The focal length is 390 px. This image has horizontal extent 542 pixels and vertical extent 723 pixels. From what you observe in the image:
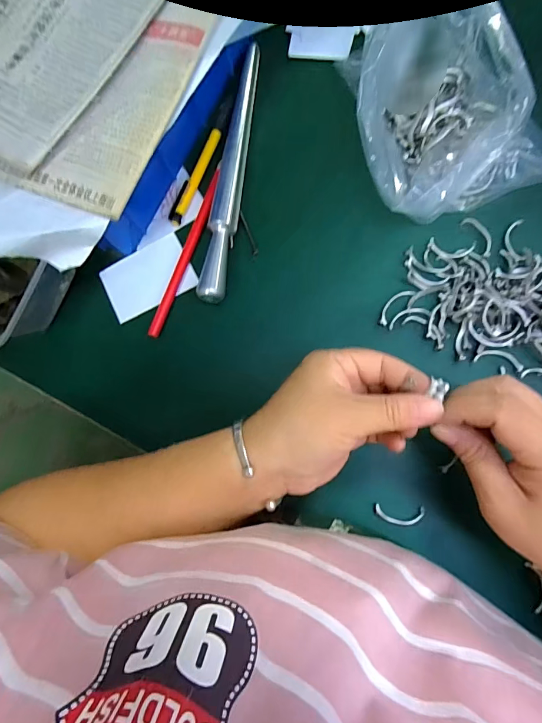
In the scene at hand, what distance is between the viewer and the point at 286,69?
35.3cm

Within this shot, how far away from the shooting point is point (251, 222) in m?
0.334

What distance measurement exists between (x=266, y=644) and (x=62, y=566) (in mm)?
101

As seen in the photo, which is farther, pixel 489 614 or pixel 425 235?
pixel 425 235

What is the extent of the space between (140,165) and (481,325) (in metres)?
0.268

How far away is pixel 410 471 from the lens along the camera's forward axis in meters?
0.307

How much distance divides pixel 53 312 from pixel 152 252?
9.9 centimetres

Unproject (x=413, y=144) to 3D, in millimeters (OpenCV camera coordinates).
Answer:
(112, -171, 310)

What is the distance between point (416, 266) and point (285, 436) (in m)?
0.190

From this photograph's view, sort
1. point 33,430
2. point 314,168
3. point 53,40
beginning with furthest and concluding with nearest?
point 33,430 > point 314,168 > point 53,40

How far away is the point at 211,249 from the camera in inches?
12.42

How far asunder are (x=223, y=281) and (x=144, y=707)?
0.849 ft

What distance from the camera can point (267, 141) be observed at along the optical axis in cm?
34.3

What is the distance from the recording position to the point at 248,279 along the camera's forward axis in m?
0.330

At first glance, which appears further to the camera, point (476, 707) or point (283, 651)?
point (476, 707)

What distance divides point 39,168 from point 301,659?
0.305m

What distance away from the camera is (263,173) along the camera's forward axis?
1.114 ft

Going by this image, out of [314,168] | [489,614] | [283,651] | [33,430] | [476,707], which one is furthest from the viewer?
[33,430]

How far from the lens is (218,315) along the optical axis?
1.090 ft

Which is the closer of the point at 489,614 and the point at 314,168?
the point at 489,614

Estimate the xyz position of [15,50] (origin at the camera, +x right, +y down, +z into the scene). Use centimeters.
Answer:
(-17.4, -21.2, 26.9)

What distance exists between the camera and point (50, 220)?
255mm

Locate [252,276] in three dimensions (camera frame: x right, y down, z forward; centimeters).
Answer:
(-1.6, -7.1, 33.1)
